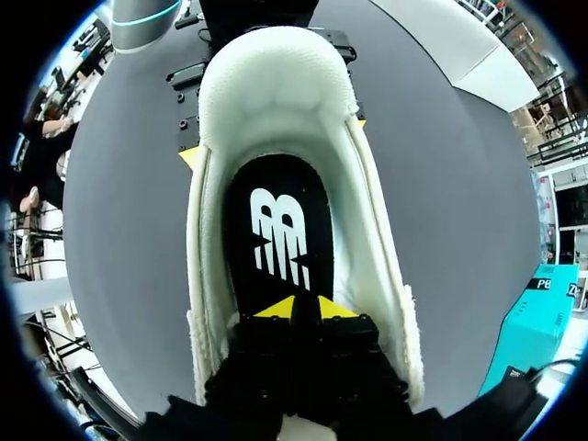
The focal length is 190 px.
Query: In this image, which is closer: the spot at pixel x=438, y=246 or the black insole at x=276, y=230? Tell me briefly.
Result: The black insole at x=276, y=230 is the nearer one.
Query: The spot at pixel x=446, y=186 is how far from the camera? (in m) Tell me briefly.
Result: About 0.163 meters.
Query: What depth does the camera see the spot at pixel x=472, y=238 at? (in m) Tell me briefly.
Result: About 0.164 meters from the camera.
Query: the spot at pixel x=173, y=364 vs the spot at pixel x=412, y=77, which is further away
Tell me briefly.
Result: My answer is the spot at pixel x=412, y=77.
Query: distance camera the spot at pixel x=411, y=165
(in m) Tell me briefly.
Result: About 0.159 meters from the camera.
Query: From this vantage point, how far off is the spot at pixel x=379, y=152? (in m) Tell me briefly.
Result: I'd say 0.156 meters.
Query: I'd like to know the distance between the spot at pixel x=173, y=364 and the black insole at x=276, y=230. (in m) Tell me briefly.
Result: About 0.188 meters.
